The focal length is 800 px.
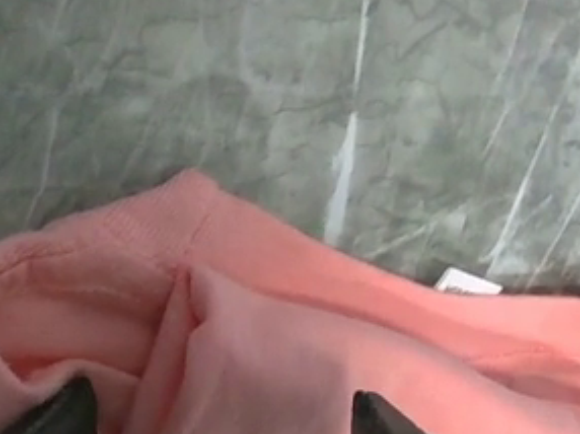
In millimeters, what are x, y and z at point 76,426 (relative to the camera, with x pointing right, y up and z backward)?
(-35, -34, -126)

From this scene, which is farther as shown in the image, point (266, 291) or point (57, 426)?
point (266, 291)

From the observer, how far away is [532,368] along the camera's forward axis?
217 mm

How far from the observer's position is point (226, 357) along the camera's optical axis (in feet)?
0.49

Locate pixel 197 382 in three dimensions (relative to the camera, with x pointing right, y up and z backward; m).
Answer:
(-0.017, -0.031, -0.146)

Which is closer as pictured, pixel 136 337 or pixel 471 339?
pixel 136 337

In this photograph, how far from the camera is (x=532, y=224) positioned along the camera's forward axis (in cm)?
22.2

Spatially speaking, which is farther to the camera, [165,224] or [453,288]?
[453,288]

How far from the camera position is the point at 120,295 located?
144mm

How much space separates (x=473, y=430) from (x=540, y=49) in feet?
0.32

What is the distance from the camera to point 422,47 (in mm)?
183

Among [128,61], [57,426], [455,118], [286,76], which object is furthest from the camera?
[455,118]

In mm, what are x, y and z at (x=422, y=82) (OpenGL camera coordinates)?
(30, 30, -186)

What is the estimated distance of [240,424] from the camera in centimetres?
15.2

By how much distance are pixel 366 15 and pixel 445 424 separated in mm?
91

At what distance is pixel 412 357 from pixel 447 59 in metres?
0.07

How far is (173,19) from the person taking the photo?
0.15 metres

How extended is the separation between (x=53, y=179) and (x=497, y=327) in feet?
0.40

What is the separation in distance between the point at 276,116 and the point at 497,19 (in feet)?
0.21

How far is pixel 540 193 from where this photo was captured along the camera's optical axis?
221mm

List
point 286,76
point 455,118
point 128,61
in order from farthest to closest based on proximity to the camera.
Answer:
1. point 455,118
2. point 286,76
3. point 128,61

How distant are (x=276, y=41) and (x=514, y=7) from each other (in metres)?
0.07

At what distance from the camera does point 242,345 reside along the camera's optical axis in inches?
5.92
